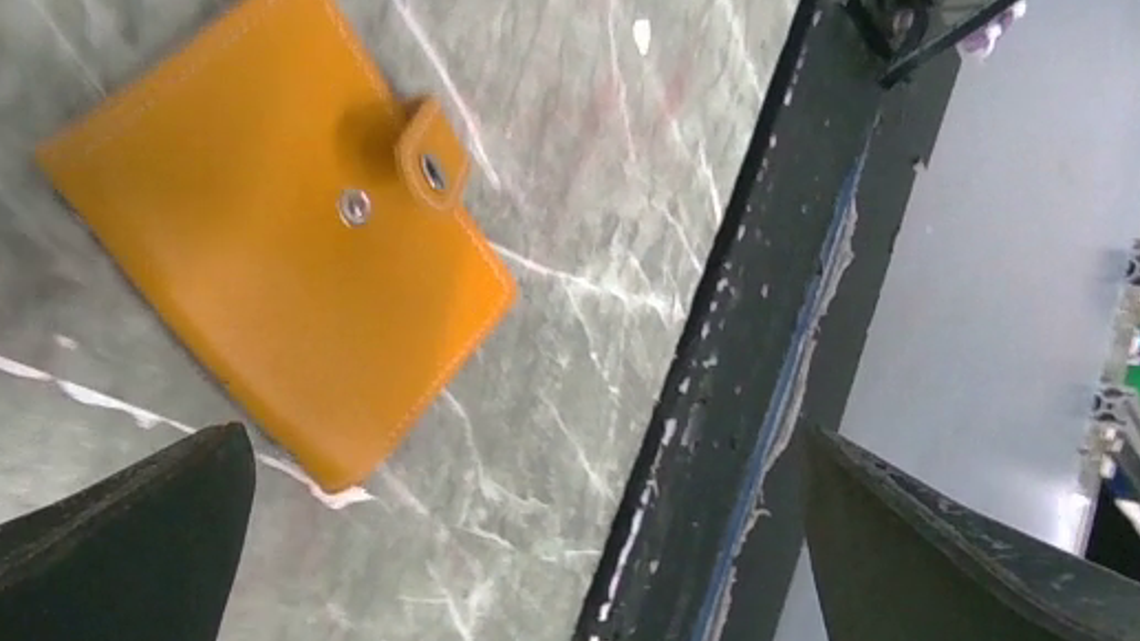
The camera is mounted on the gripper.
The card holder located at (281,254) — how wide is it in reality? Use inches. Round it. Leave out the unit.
4
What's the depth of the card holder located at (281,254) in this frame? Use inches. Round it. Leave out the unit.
8
